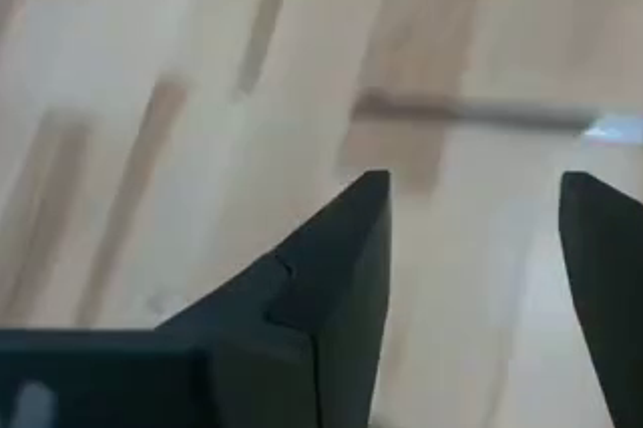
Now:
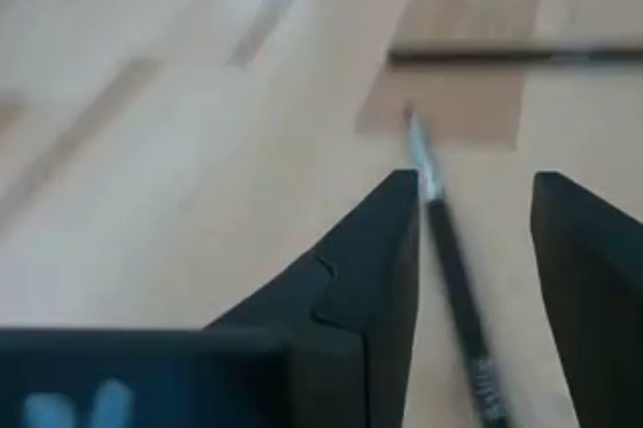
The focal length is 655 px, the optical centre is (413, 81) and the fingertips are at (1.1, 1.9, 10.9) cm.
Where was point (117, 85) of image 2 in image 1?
[155, 109]
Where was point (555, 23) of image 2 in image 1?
[478, 76]
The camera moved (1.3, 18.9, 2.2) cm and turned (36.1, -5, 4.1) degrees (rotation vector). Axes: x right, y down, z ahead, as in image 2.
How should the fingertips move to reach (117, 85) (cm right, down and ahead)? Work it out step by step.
Match in image 1: (155, 109)
Lens distortion: small
Corrected for the turn = (155, 109) rotated by (-36.1, 5, -4.1) degrees = (179, 616)
Shift in y = 616 - 85 = 531 px
Pixels from centre = 616 - 81 = 535 px
Depth = (focal length · move down - pixels from centre · move ahead) / shift = (655 · 18.9 - 535 · 2.2) / 531 = (12379.5 - 1177) / 531 = 11202.5 / 531 = 21.1 cm
Right of the camera = (x - centre x) · depth / focal length = (117 - 413) · 21.1 / 655 = -9.5 cm
Down from the camera = (y - centre y) · depth / focal length = (85 - 81) · 21.1 / 655 = 0.1 cm
Offset = (right, down, depth) - fingertips = (-9.5, 0.1, 21.1) - (1.1, 1.9, 10.9) = (-10.6, -1.8, 10.2) cm
If I closed now, would that point be between the fingertips? no
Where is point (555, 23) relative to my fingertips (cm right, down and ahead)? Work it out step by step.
Match in image 1: (478, 76)
Lens distortion: small
Corrected for the turn = (478, 76) rotated by (-36.1, 5, -4.1) degrees = (577, 545)
Shift in y = 545 - 23 = 522 px
Pixels from centre = 545 - 81 = 464 px
Depth = (focal length · move down - pixels from centre · move ahead) / shift = (655 · 18.9 - 464 · 2.2) / 522 = (12379.5 - 1020.8) / 522 = 11358.7 / 522 = 21.8 cm
Right of the camera = (x - centre x) · depth / focal length = (555 - 413) · 21.8 / 655 = 4.7 cm
Down from the camera = (y - centre y) · depth / focal length = (23 - 81) · 21.8 / 655 = -1.9 cm
Offset = (right, down, depth) - fingertips = (4.7, -1.9, 21.8) - (1.1, 1.9, 10.9) = (3.6, -3.8, 10.9) cm
If I closed now, would that point be between the fingertips? no
